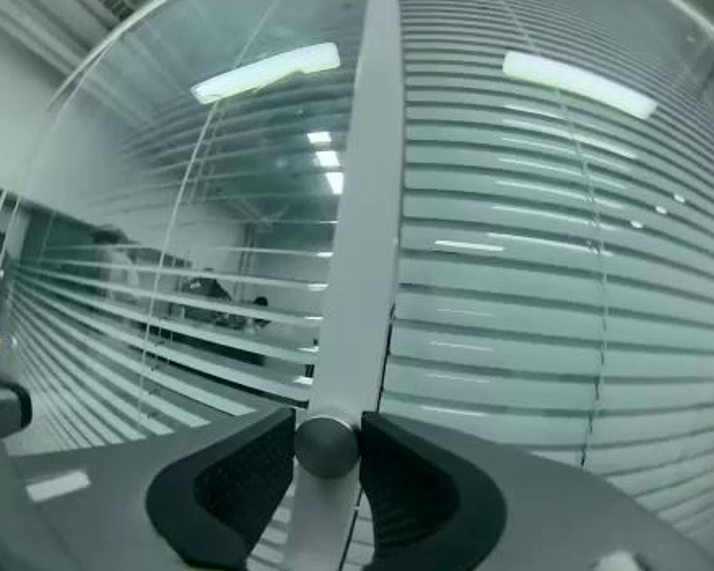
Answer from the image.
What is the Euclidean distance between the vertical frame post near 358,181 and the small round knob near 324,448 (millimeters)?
142 mm
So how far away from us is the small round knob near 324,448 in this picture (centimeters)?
10.5 cm
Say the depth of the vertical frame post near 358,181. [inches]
5.3 in
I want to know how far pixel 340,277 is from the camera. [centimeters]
12.4 cm
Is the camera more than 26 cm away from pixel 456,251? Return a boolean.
false
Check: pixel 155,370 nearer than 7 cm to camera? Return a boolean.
false
